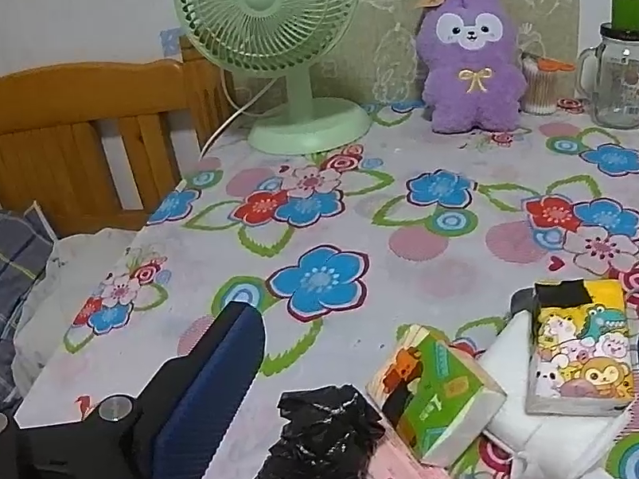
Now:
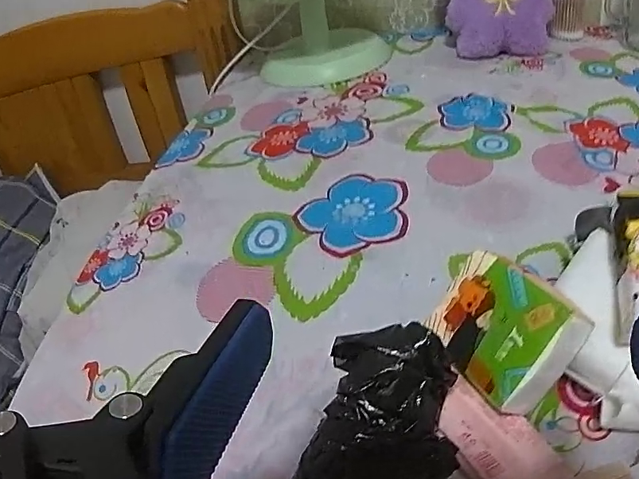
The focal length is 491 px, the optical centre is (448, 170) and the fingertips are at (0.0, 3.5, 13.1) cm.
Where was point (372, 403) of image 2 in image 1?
[306, 447]
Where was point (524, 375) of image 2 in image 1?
[440, 434]
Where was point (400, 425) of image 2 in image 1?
[327, 466]
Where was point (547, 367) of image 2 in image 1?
[461, 429]
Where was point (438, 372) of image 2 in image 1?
[363, 427]
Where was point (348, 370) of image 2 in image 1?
[290, 419]
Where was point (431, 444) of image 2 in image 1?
out of view
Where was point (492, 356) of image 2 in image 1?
[417, 417]
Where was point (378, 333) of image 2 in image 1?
[315, 392]
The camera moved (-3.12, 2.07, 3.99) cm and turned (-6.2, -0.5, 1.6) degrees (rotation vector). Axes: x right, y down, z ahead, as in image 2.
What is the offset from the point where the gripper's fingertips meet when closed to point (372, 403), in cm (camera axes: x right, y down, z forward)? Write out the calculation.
Same point in image 1: (306, 447)
Lens distortion: too large to triangulate
Depth by eye: about 15.9 cm
Right of the camera: about -2.7 cm
Down from the camera: about 8.2 cm
Offset = (right, down, depth) - fingertips = (-2.7, 8.2, 15.9) - (0.0, 3.5, 13.1) = (-2.7, 4.7, 2.8) cm
Between the fingers? no
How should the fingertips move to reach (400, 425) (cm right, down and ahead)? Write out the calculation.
Same point in image 1: (327, 466)
Lens distortion: too large to triangulate
Depth by eye: about 15.8 cm
Right of the camera: about -1.7 cm
Down from the camera: about 9.1 cm
Offset = (right, down, depth) - fingertips = (-1.7, 9.1, 15.8) - (0.0, 3.5, 13.1) = (-1.7, 5.6, 2.7) cm
Between the fingers? no
